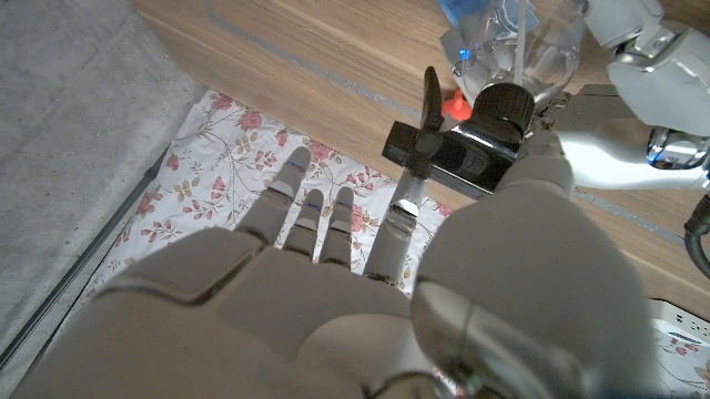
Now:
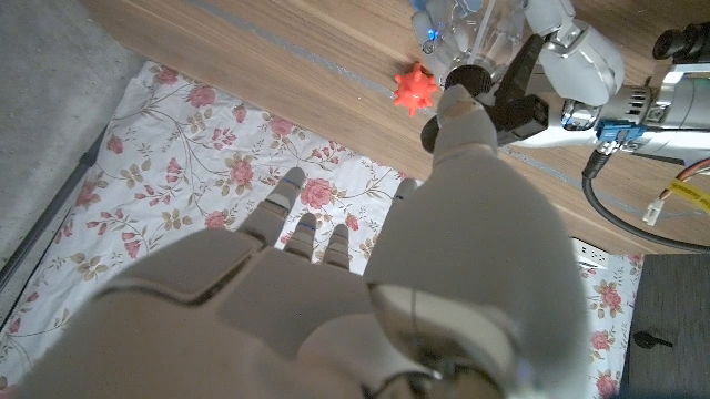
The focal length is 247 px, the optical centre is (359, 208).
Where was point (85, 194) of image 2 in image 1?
[144, 204]
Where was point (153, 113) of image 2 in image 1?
[207, 135]
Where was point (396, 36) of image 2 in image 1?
[435, 60]
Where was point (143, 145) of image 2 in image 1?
[195, 164]
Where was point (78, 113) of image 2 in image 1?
[149, 134]
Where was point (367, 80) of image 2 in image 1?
[403, 107]
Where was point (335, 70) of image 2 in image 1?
[371, 97]
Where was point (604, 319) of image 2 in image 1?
out of view
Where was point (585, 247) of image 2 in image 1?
[681, 315]
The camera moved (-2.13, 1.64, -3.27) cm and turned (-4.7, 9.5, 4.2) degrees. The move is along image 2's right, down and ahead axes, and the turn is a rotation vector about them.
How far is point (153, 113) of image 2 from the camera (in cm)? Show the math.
Match in image 1: (207, 135)
Lens distortion: small, but non-square pixels can throw off triangulation
Depth ≈ 59.8 cm
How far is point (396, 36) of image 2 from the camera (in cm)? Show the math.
Match in image 1: (435, 60)
Lens distortion: small, but non-square pixels can throw off triangulation
Depth ≈ 34.3 cm
